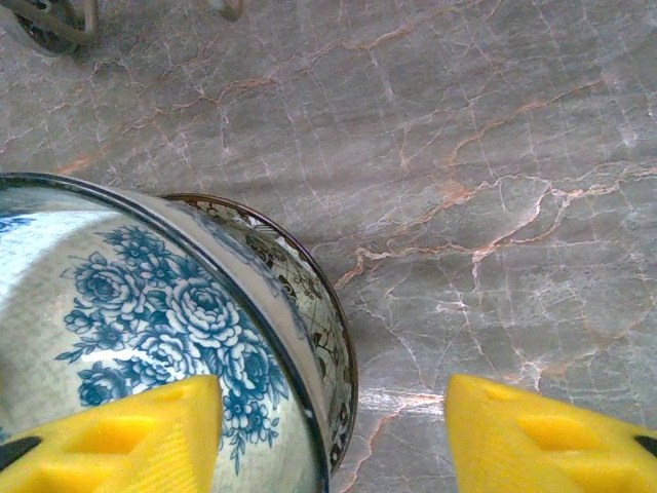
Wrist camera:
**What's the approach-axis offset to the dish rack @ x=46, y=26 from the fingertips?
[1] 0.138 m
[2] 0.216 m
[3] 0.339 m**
1

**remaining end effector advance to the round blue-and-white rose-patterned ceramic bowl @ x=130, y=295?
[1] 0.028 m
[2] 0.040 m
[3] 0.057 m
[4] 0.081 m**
2

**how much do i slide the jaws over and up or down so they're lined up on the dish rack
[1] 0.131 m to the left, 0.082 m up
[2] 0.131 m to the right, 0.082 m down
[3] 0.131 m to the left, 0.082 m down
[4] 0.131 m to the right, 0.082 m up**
1

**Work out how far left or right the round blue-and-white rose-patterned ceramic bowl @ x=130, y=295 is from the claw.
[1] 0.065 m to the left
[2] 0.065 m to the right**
1

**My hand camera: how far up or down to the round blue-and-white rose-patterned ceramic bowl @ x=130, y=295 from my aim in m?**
0.001 m up

